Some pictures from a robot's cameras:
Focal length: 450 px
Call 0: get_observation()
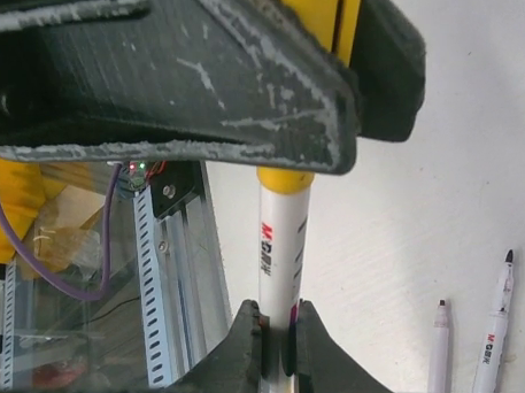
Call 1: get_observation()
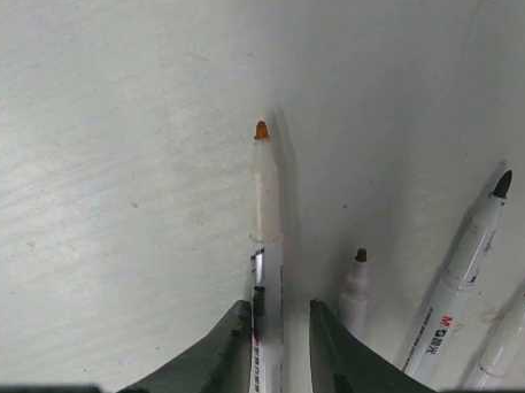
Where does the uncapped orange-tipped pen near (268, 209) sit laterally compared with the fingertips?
The off-center distance of the uncapped orange-tipped pen near (268, 209) from the gripper centerline is 0.4 cm left.

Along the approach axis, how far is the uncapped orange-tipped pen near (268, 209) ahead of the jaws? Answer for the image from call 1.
Along the tool axis, the uncapped orange-tipped pen near (268, 209) sits beyond the tool tip by 1.5 cm.

